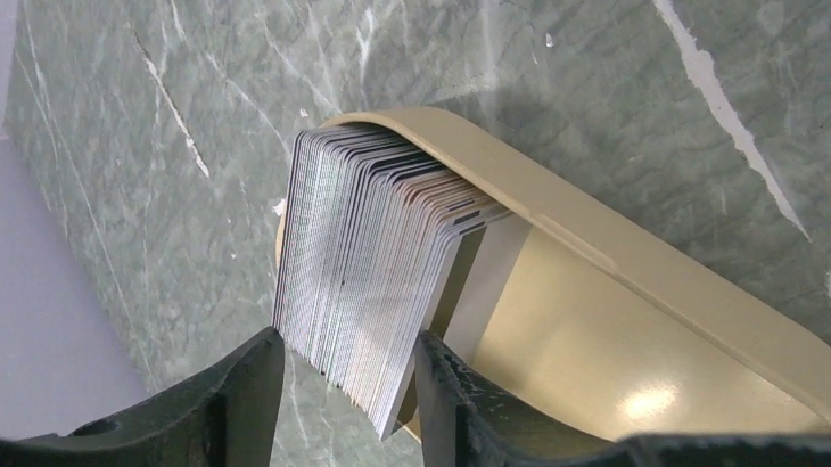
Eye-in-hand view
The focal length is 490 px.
The distance separating the beige card holder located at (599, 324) from the fingertips is three inches.
